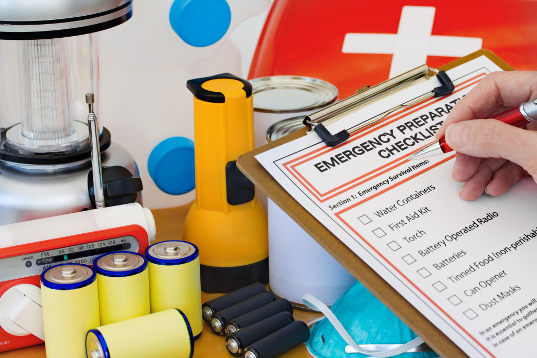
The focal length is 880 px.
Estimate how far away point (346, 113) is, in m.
0.607
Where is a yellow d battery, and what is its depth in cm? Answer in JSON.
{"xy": [175, 280], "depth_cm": 57.3}
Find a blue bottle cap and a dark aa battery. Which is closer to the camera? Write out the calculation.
Blue bottle cap: at (173, 165), depth ≈ 76.9 cm
Dark aa battery: at (258, 315), depth ≈ 58.7 cm
Compare the depths: 58.7 < 76.9
Closer to the camera: dark aa battery
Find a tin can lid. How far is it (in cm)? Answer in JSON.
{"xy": [291, 94], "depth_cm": 71.3}
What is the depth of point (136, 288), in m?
0.557
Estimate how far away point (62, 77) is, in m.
0.671
